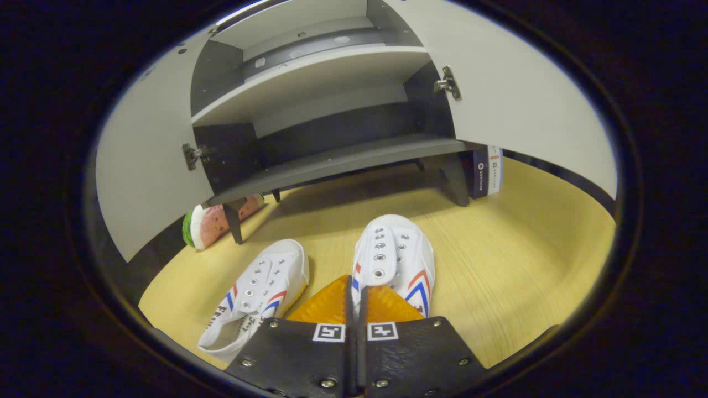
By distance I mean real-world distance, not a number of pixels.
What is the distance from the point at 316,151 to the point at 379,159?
12.49 inches

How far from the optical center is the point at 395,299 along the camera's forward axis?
99mm

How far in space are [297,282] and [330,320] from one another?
8.8 centimetres

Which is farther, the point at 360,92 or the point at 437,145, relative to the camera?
the point at 360,92

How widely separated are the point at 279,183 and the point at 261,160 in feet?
1.047

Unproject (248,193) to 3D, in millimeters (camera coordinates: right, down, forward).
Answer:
(-148, -29, 196)

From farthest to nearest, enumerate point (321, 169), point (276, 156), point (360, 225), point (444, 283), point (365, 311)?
point (276, 156) > point (360, 225) > point (321, 169) > point (444, 283) > point (365, 311)

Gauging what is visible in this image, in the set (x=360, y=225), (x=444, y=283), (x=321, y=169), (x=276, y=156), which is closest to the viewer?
(x=444, y=283)

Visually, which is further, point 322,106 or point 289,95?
point 322,106

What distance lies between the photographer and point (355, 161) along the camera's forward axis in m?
0.175

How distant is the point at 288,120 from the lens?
0.355 metres

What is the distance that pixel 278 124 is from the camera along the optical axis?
35.7 centimetres

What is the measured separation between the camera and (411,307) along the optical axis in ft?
0.289

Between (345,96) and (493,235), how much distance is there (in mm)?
449

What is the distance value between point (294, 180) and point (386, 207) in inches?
6.14

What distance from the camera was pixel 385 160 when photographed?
6.81 inches

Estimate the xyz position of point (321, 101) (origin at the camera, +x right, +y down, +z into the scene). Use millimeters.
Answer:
(-85, -319, 324)

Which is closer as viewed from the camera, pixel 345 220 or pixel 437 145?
pixel 437 145

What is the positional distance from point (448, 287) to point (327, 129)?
46.0cm

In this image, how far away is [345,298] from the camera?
107 mm

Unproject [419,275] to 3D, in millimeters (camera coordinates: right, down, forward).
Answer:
(54, 59, 121)

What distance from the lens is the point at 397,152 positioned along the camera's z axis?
0.543 ft

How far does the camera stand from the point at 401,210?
0.838 feet
